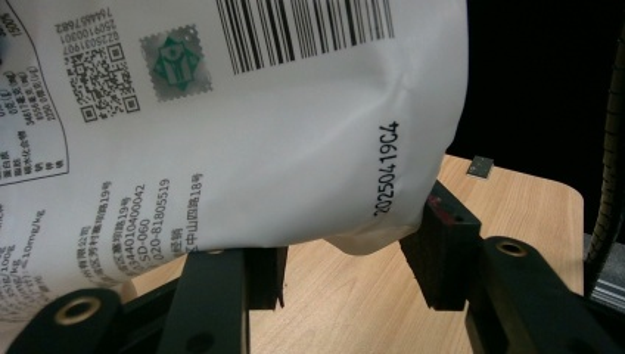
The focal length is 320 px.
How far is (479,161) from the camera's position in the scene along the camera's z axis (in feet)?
1.178

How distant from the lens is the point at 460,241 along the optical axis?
70 millimetres

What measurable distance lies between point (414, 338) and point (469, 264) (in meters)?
0.142

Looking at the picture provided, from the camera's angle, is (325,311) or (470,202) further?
(470,202)

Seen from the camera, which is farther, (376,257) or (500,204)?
(500,204)

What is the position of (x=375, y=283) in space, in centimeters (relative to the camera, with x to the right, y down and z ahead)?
(4.4, 7.5, 22.5)

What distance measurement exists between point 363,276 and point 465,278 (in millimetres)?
164

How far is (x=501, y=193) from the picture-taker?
12.18 inches

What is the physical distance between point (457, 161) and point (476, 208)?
8.6cm

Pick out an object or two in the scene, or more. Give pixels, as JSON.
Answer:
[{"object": "white pouch", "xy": [243, 124]}]

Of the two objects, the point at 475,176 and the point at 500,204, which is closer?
the point at 500,204

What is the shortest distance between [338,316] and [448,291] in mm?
144

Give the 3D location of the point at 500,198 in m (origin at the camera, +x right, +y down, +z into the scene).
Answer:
(0.179, 0.020, 0.304)

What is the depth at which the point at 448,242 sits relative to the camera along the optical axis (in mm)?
70

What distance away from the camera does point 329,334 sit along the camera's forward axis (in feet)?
0.635

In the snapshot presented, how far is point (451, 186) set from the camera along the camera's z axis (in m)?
0.322

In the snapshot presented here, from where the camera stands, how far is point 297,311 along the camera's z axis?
207mm

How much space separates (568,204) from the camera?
29.2 cm
